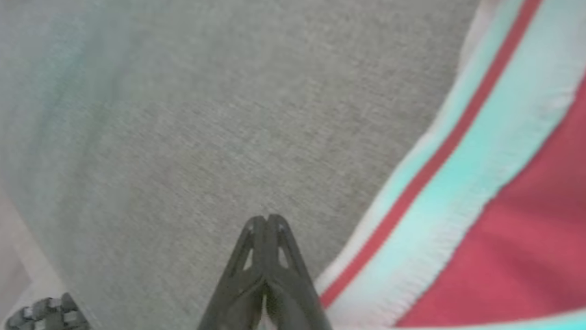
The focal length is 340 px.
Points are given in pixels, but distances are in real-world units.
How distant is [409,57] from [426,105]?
2.0 centimetres

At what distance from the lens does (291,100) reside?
0.430 feet

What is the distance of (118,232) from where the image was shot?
0.476 ft

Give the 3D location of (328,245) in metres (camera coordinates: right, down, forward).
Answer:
(0.011, 0.026, 0.107)

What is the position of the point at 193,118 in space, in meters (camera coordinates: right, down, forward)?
(-0.044, -0.021, 0.147)

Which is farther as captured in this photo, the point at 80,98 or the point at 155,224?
the point at 80,98

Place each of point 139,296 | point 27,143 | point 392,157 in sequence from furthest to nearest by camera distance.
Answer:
point 27,143 → point 139,296 → point 392,157

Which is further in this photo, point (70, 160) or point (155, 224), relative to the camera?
point (70, 160)

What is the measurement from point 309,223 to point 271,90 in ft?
0.185

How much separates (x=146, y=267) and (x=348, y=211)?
0.088 meters

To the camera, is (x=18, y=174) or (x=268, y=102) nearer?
(x=268, y=102)

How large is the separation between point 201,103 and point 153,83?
1.42 inches

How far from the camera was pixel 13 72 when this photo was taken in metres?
0.233

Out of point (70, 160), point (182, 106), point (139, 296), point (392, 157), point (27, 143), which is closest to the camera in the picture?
point (392, 157)

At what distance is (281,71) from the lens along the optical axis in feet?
0.452

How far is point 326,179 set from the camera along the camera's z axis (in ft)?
0.377

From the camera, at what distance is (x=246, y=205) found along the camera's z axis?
12.3cm

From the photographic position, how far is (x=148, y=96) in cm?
16.4

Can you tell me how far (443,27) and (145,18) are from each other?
0.150m

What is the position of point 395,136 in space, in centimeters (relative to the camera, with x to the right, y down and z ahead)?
(3.2, -0.9, 11.2)

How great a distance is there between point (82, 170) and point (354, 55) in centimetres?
14.4

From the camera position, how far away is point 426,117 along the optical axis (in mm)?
110

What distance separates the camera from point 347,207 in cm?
10.9
